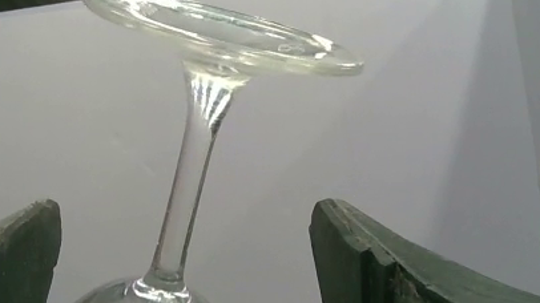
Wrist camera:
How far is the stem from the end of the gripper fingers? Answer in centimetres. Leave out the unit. 3.9
